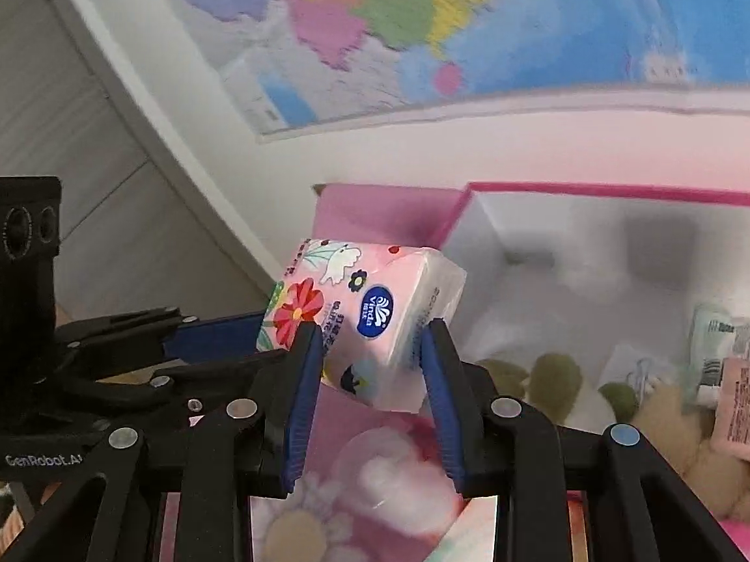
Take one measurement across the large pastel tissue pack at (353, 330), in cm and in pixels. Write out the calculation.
Physical size ~ 5.0 cm
Edges: (334, 386), (384, 245)
Size in pixels = sqrt((384 - 334)**2 + (386 - 245)**2) = 150 px
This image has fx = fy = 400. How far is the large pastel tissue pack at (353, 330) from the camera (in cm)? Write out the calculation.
Depth = focal length * physical size / size in pixels = 400 * 5.0 / 150 = 13.3 cm
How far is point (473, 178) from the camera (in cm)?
39.1
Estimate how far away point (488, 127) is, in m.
0.329
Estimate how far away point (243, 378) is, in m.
0.119
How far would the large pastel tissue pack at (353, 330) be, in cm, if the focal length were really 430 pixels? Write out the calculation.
Depth = focal length * physical size / size in pixels = 430 * 5.0 / 150 = 14.3 cm
